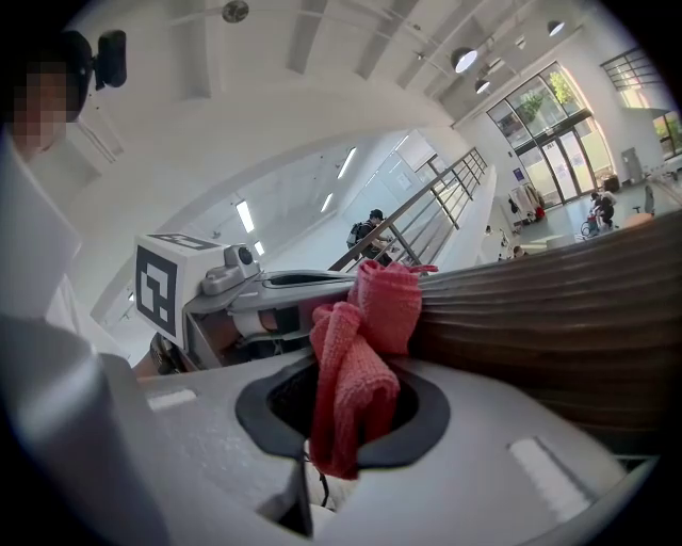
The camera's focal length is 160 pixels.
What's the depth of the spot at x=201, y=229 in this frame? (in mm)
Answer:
~2995 millimetres.
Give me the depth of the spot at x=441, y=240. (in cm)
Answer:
~208.7 centimetres.
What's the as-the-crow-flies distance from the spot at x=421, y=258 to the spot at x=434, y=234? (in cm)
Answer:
~48.6 centimetres.
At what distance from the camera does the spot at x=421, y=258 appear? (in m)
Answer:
~1.852 metres.
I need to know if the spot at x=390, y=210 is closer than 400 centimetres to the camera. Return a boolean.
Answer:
False
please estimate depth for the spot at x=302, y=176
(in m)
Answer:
~4.434 metres.
